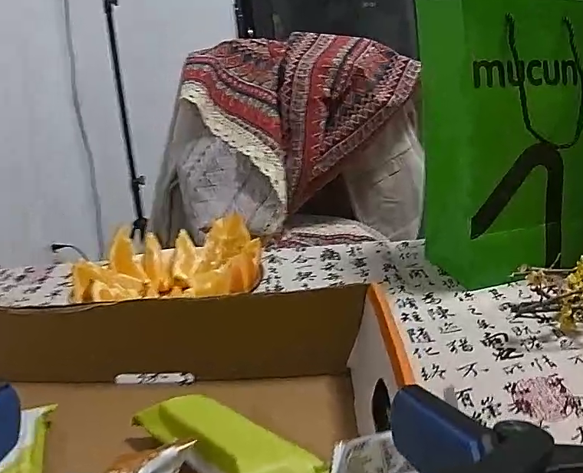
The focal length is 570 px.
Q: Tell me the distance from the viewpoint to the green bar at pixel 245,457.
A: The distance from the camera to the green bar at pixel 245,457 is 253mm.
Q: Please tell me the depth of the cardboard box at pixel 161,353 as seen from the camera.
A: The estimated depth of the cardboard box at pixel 161,353 from the camera is 404mm.
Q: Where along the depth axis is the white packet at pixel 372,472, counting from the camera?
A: From the look of it, the white packet at pixel 372,472 is 215mm from the camera.
